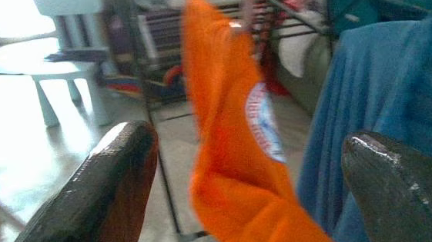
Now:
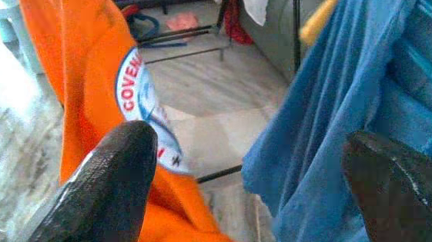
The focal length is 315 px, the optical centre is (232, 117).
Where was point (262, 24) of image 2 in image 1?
[299, 75]
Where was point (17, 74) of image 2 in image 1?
[81, 127]
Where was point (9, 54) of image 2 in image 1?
[74, 110]
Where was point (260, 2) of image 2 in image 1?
[297, 57]
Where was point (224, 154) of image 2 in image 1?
hidden
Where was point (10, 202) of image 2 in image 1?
hidden
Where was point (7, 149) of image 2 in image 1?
hidden
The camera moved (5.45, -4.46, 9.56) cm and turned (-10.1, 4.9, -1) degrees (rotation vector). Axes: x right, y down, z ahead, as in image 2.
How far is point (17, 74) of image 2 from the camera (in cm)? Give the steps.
Same point in image 1: (81, 127)
Lens distortion: small
Without the rotation = (81, 127) rotated by (10.1, -4.9, 1) degrees = (45, 67)
Disparity in x = 45 - 17 = 28 px
Pixels from centre = 45 - 232 = -187 px
Depth = (focal length * move right - pixels from centre * move ahead) / disparity = (315 * 5.45 - (-187) * 9.56) / 28 = (1716.75 - (-1787.72)) / 28 = 3504.47 / 28 = 125.2 cm
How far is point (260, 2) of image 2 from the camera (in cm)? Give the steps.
Same point in image 1: (297, 57)
Lens distortion: small
Without the rotation = (297, 57) rotated by (10.1, -4.9, 1) degrees = (273, -1)
Disparity in x = 273 - 260 = 13 px
Pixels from centre = 273 - 232 = 41 px
Depth = (focal length * move right - pixels from centre * move ahead) / disparity = (315 * 5.45 - 41 * 9.56) / 13 = (1716.75 - 391.96) / 13 = 1324.79 / 13 = 101.9 cm
